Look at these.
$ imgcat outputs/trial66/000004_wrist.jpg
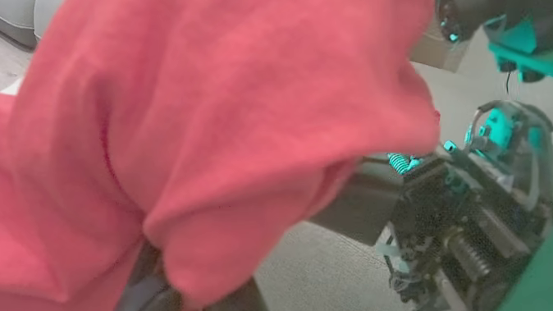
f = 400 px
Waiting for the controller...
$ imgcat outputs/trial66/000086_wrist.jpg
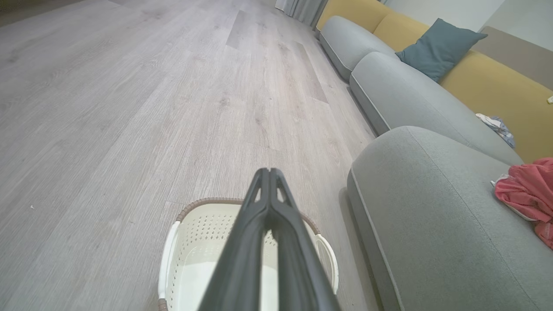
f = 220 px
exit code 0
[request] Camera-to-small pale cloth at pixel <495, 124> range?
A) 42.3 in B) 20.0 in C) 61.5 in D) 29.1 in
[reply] A) 42.3 in
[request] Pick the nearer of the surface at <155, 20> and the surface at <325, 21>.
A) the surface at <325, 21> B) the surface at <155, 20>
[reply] B) the surface at <155, 20>
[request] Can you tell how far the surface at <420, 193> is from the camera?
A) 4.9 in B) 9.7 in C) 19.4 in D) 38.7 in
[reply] C) 19.4 in
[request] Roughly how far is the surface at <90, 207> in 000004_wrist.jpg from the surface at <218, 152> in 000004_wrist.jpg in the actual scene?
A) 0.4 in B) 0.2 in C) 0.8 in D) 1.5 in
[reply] D) 1.5 in
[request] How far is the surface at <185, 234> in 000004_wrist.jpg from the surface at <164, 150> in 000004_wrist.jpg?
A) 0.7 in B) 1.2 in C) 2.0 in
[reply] A) 0.7 in
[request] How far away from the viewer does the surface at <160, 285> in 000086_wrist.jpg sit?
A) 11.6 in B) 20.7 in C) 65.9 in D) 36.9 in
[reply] A) 11.6 in
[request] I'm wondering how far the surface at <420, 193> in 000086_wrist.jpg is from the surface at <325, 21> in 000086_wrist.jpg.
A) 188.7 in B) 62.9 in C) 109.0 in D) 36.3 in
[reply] C) 109.0 in
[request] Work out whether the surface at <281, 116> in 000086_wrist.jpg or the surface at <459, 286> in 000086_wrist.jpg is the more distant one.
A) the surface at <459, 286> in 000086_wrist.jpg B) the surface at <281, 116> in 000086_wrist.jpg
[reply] B) the surface at <281, 116> in 000086_wrist.jpg
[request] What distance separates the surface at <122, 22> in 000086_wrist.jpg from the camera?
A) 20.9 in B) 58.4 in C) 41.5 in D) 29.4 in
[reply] C) 41.5 in
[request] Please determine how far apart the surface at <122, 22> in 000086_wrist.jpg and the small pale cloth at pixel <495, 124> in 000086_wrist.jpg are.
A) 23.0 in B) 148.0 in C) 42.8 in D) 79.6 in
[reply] D) 79.6 in
